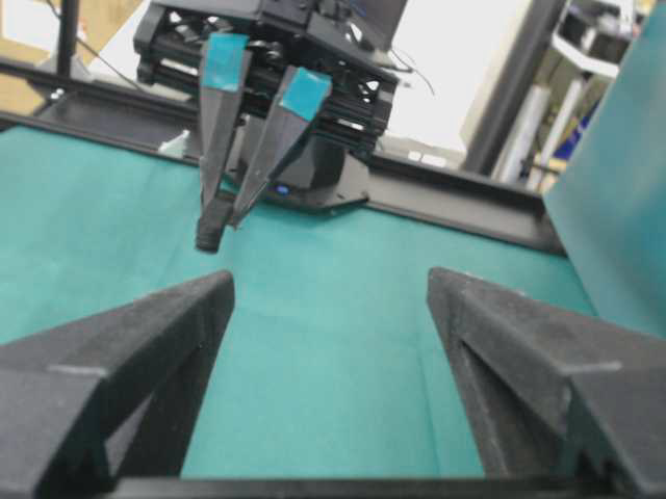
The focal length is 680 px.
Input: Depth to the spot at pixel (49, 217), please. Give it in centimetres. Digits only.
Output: 61.9
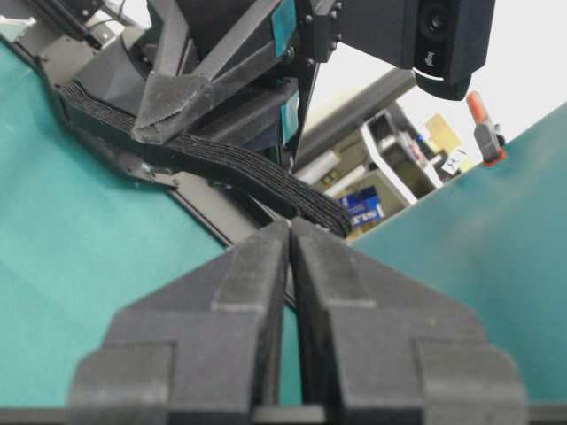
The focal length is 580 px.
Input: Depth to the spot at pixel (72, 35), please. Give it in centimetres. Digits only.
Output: 68.7
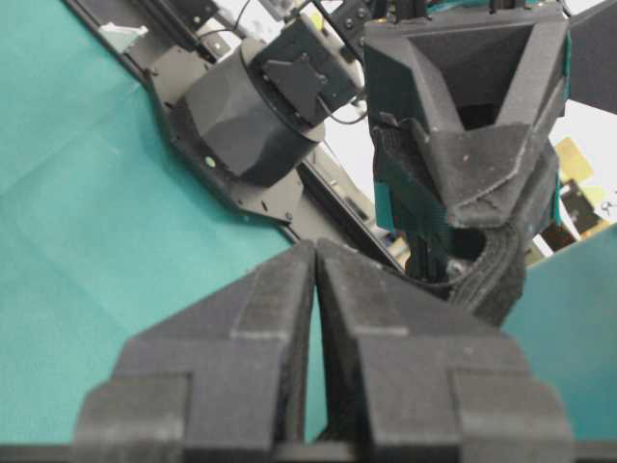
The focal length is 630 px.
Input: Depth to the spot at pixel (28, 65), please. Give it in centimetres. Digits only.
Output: 46.1
